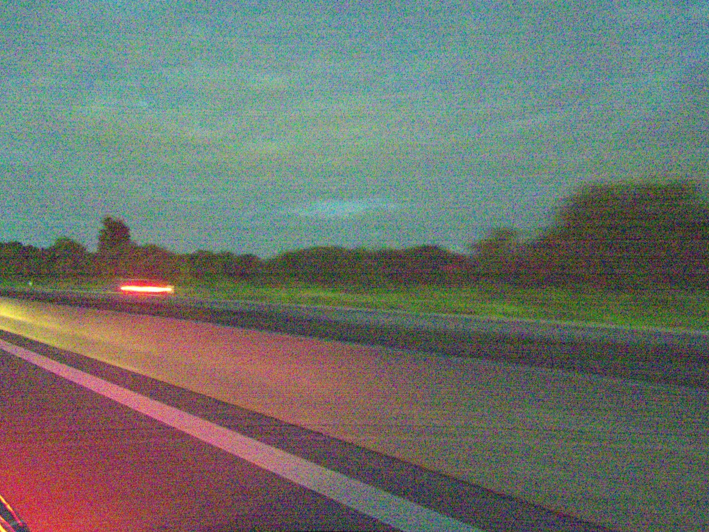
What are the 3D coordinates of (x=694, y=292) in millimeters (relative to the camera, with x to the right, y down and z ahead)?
(15858, 1208, 21616)

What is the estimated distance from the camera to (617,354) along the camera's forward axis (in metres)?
5.10

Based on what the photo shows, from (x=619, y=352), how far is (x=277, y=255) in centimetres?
3619

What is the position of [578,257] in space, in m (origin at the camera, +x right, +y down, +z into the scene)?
(12.16, -0.44, 24.89)

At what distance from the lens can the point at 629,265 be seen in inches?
910

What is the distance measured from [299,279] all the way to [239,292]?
568cm

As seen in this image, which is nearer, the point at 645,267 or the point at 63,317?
the point at 63,317

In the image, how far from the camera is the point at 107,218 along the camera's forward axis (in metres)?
64.7

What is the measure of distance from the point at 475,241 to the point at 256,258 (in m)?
24.7

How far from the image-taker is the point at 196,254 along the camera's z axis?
51299 millimetres

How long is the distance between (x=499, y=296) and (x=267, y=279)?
21781 mm

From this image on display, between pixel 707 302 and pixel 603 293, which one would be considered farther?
pixel 603 293

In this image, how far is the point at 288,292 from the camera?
38024mm

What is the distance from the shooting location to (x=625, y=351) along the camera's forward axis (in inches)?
215

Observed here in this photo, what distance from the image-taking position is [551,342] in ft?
20.2

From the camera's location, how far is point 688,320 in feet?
62.1

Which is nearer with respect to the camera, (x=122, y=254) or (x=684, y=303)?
(x=684, y=303)

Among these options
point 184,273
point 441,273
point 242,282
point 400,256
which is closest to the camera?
point 441,273

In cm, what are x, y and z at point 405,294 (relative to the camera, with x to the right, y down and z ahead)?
(353, 194, 3102)

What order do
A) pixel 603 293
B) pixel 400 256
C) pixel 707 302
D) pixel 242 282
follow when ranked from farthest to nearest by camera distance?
pixel 242 282 > pixel 400 256 > pixel 603 293 > pixel 707 302

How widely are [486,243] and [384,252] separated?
7941 millimetres

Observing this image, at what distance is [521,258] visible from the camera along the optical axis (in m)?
26.9

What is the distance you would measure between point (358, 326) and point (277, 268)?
107ft
